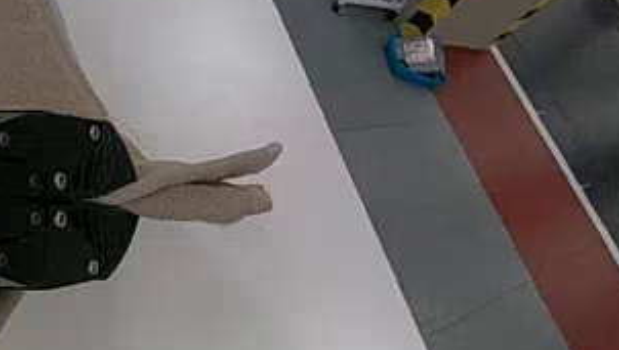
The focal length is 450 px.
Question: Report the depth value at the spot at pixel x=224, y=332. I need it in feet. Roughly is fine.
Answer: roughly 1 foot

Question: What is the depth value of the spot at pixel x=593, y=291 in feet? Roughly is fine.
Answer: roughly 7 feet

Question: Camera-to-spot at pixel x=527, y=95 range in feet? Roughly is fine.
Answer: roughly 9 feet

Question: If you stretched a string from the spot at pixel x=433, y=19 straight to the spot at pixel x=527, y=95, how long would it be in feet? Roughly is fine.
Answer: roughly 3 feet

Question: how far apart the spot at pixel x=197, y=82 and the spot at pixel x=593, y=291
I need it in feet. Roughly is fine.
Answer: roughly 8 feet

Question: distance from camera to the spot at pixel x=433, y=19 in feet? Roughly is fine.
Answer: roughly 8 feet

Question: checking depth order, the spot at pixel x=390, y=44 or the spot at pixel x=197, y=82 nearer the camera?
Answer: the spot at pixel x=197, y=82

